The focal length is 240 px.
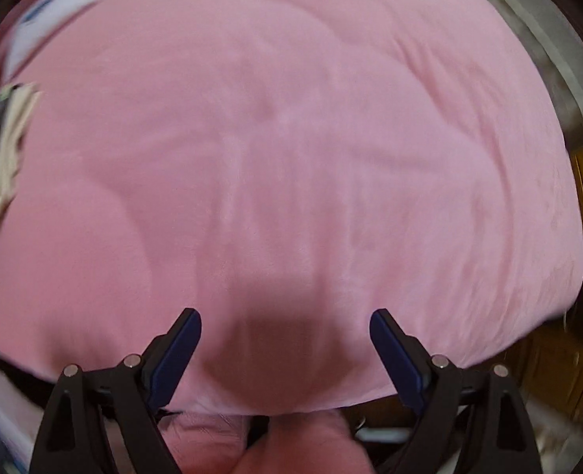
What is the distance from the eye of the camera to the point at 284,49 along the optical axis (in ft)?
0.660

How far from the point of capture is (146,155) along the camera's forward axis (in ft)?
0.642

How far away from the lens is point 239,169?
0.195 m

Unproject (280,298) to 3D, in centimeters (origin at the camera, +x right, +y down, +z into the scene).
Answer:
(-0.9, 5.0, 19.2)

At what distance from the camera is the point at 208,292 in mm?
193

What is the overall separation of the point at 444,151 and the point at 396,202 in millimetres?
86

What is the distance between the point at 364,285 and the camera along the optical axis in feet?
0.628

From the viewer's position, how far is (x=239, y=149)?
0.642 ft

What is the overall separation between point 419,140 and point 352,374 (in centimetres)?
23.4

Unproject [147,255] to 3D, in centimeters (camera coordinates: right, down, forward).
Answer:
(-13.3, 1.7, 19.4)

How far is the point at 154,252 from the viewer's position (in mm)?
194

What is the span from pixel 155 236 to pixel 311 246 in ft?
0.459

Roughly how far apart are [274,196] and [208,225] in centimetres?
6.0

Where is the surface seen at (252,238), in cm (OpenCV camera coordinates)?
(-3.1, 0.1, 19.3)

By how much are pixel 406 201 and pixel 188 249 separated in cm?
19.4

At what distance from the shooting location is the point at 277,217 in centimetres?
19.3

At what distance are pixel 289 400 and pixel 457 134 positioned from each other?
32.9cm

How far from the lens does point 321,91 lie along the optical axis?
7.87 inches
